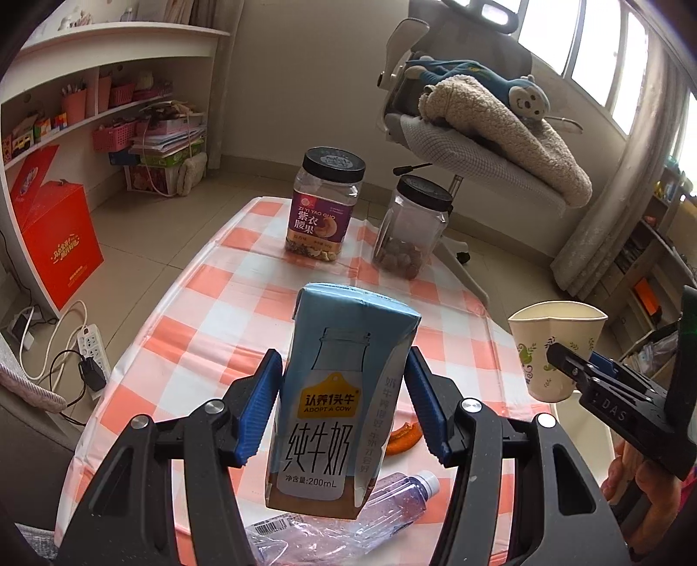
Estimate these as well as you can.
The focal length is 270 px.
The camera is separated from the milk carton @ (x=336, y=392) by 94 mm.
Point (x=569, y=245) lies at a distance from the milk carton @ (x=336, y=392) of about 1643 mm.
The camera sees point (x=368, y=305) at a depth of 98 mm.
